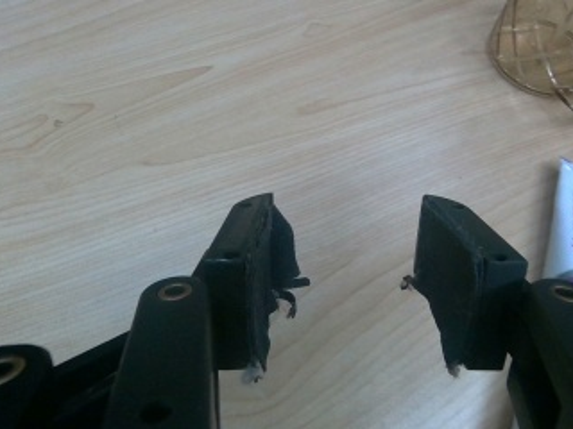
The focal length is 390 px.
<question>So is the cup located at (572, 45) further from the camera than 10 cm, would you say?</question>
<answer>Yes</answer>
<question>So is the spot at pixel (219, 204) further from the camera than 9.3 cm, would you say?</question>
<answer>Yes</answer>
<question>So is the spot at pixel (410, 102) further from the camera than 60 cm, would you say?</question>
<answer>No</answer>
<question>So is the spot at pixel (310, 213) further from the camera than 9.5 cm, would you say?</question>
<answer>Yes</answer>
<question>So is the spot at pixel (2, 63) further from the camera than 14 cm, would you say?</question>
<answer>Yes</answer>
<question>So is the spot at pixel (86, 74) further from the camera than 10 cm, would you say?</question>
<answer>Yes</answer>
